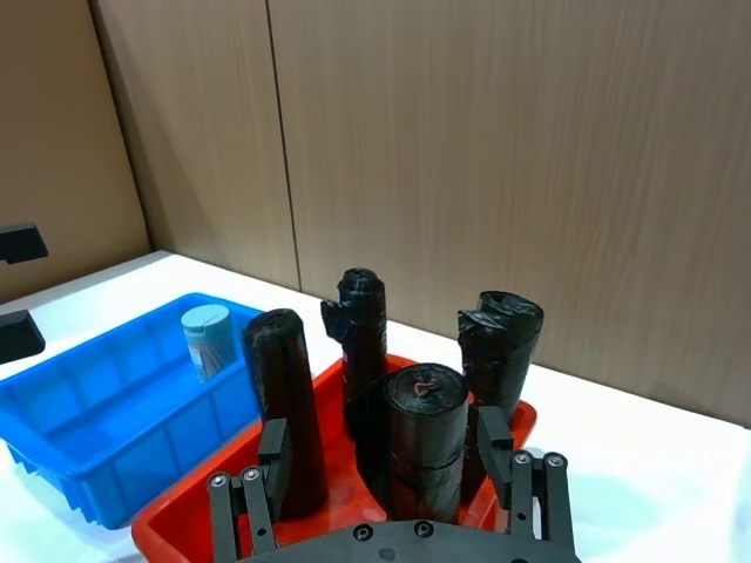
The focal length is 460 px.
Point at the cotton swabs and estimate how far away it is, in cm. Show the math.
Position in the image: (208, 340)
Edge pixels: (189, 347), (234, 333)
Apparent span = √((234 - 189)² + (347 - 333)²) = 47 px
Physical span ≈ 4.7 cm
Distance = focal length × physical span / apparent span = 460 × 4.7 / 47 = 46.0 cm
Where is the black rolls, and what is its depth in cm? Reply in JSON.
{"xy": [424, 452], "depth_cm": 23.2}
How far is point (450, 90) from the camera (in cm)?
47.9
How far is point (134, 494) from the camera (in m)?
0.360
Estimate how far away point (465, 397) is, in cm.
23.6
